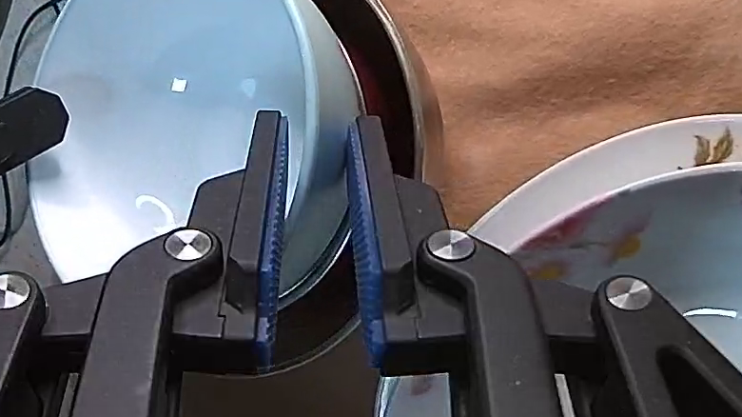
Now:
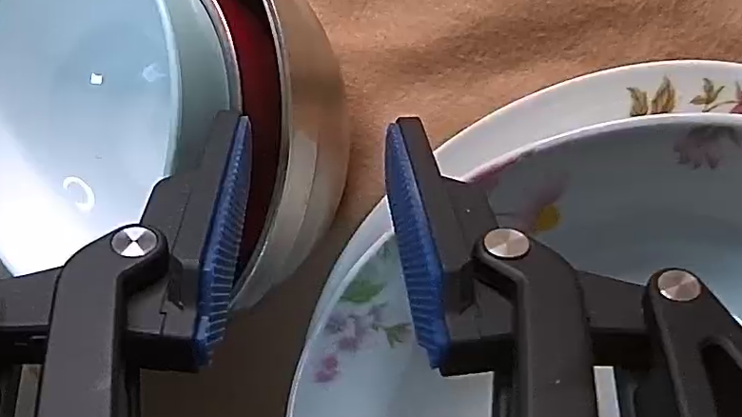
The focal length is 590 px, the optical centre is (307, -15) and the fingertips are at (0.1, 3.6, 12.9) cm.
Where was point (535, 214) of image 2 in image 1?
[620, 244]
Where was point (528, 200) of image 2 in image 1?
[617, 232]
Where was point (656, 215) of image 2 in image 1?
[717, 246]
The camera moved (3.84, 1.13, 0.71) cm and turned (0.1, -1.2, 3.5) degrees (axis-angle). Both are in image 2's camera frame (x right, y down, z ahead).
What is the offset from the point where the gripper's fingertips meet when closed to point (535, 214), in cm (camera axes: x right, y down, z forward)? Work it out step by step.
Same point in image 1: (620, 244)
Lens distortion: too large to triangulate
Depth by eye ≈ 12.2 cm
Right of the camera ≈ 5.3 cm
Down from the camera ≈ 5.3 cm
From the fingertips = (right, down, depth) - fingertips = (5.3, 5.3, 12.2) - (0.1, 3.6, 12.9) = (5.2, 1.7, -0.7) cm
Between the fingers? no
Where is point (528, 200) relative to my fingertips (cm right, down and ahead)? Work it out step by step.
Same point in image 1: (617, 232)
Lens distortion: too large to triangulate
Depth by eye ≈ 12.2 cm
Right of the camera ≈ 5.1 cm
Down from the camera ≈ 4.9 cm
From the fingertips = (right, down, depth) - fingertips = (5.1, 4.9, 12.2) - (0.1, 3.6, 12.9) = (5.0, 1.3, -0.7) cm
Between the fingers? maybe
